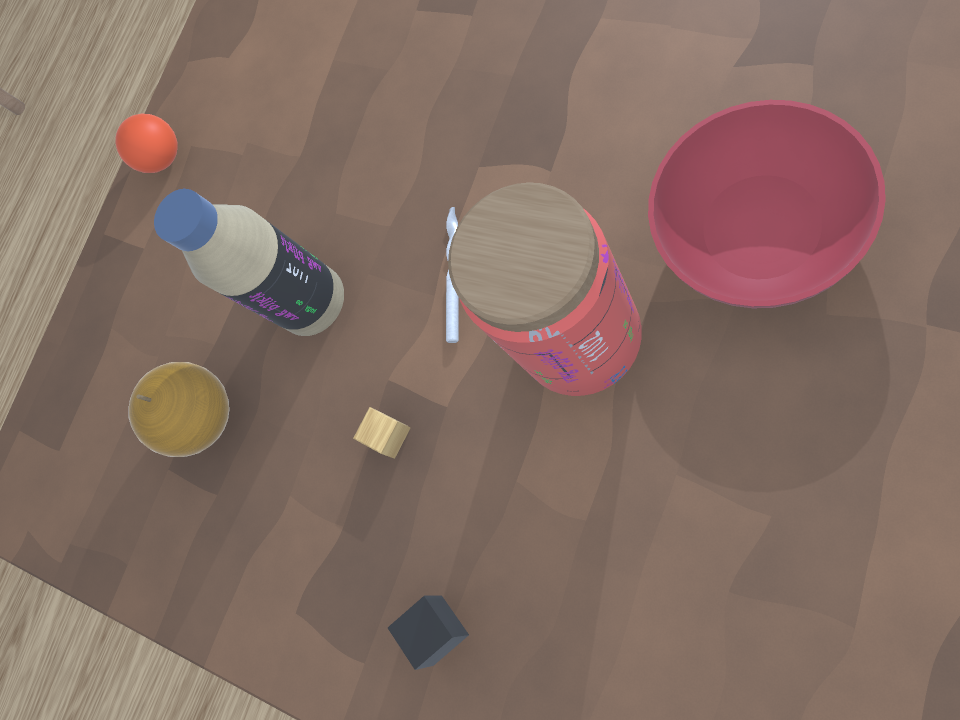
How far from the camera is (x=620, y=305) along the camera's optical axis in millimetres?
400

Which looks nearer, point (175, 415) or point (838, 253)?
point (838, 253)

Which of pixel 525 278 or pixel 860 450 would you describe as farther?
pixel 860 450

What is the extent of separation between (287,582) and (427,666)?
108 millimetres

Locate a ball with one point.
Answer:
(146,143)

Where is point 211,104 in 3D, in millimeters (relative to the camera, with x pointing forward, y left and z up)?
(626, 206, 196)

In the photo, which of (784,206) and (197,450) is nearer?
(784,206)

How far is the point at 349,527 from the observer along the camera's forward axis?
0.499 meters

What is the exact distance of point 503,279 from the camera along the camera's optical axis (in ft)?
1.171

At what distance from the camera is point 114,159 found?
4.969 feet

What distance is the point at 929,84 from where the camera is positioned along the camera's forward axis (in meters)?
0.457

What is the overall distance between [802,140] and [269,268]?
0.306 m

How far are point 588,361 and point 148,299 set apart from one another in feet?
1.156

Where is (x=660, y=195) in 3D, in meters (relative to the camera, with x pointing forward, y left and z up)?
(0.457, -0.101, 0.092)

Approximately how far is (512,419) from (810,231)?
0.649ft

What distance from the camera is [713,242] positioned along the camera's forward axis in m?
0.468

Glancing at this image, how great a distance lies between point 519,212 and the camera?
363mm

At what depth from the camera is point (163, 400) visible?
49.9cm
